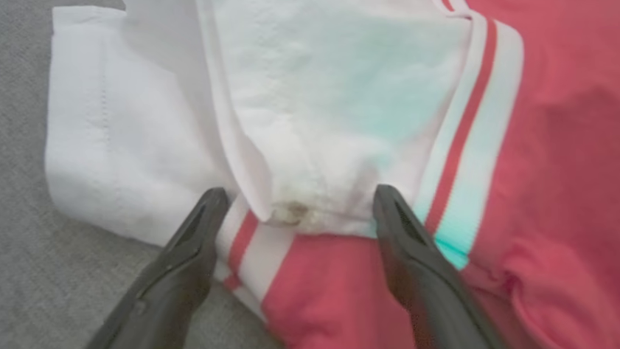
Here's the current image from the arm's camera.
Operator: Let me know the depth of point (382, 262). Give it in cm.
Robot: Around 9.7 cm.
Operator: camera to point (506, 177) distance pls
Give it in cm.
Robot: Depth: 10.3 cm.
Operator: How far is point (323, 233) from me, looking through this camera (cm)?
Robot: Estimated at 9.6 cm.
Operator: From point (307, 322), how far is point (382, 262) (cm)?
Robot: ~2.6 cm
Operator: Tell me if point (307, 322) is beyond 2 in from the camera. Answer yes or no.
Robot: yes
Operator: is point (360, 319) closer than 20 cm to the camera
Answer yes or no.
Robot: yes
